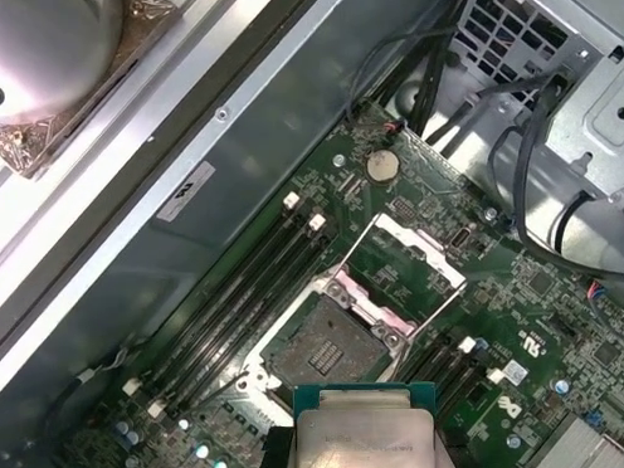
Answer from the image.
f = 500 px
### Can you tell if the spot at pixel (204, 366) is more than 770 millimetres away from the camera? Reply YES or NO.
NO.

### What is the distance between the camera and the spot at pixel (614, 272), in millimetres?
288

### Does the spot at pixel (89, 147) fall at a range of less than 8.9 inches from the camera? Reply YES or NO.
NO.

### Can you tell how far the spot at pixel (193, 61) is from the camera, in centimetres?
35.5

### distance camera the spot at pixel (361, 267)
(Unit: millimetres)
311

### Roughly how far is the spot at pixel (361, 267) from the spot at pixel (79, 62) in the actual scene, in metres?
0.223

